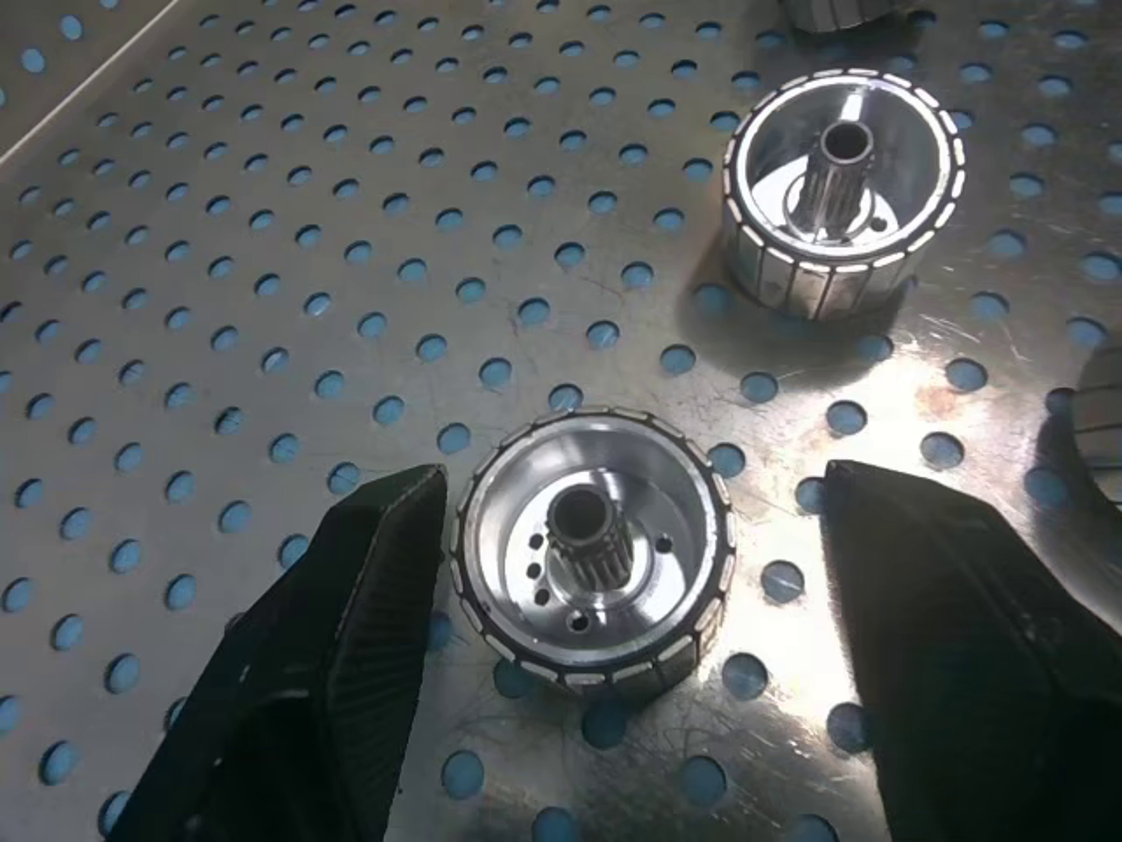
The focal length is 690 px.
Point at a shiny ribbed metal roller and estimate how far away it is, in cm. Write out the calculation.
Pixel: (847, 162)
Edge pixels: (845, 71), (845, 314)
Size in pixels = 314 − 71 = 243 px
True size ≈ 3.9 cm
Depth = focal length × true size / size in pixels = 690 × 3.9 / 243 = 11.1 cm
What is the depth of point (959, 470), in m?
0.106
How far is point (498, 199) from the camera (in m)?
0.149
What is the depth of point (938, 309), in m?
0.120
